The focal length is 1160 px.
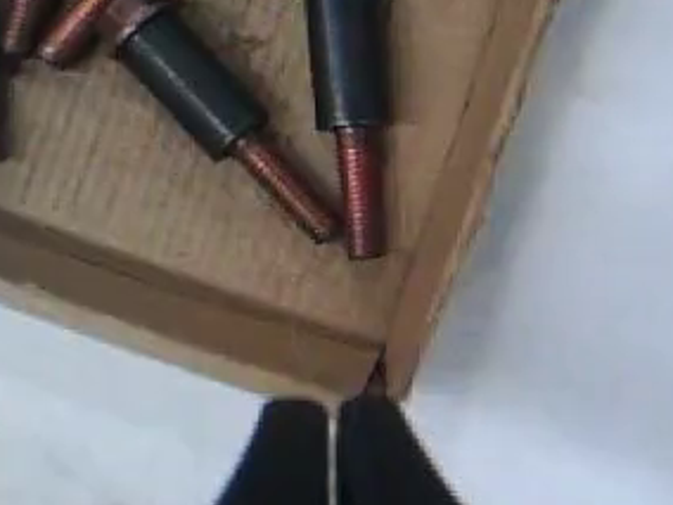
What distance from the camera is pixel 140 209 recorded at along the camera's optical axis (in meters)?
0.308

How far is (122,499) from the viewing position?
31.2cm

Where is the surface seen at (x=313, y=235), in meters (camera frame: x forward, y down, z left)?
(0.295, -0.004, 0.006)

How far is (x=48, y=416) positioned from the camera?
314 mm

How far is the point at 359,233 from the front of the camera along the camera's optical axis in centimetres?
29.1

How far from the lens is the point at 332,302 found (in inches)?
11.92

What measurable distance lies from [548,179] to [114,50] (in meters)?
0.116

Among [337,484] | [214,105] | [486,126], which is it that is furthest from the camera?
[214,105]

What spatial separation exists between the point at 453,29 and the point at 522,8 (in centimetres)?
3.2

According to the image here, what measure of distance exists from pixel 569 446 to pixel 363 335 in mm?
59

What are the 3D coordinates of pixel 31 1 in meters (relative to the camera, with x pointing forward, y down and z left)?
(0.291, -0.064, 0.077)

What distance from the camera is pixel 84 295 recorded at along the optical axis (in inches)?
11.01

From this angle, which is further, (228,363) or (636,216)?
(636,216)

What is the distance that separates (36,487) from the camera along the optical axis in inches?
12.38

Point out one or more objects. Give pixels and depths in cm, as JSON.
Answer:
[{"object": "box", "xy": [48, 269], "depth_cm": 28.9}]

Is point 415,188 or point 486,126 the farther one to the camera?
point 415,188

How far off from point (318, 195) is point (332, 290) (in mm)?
25

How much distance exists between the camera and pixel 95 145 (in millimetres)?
308
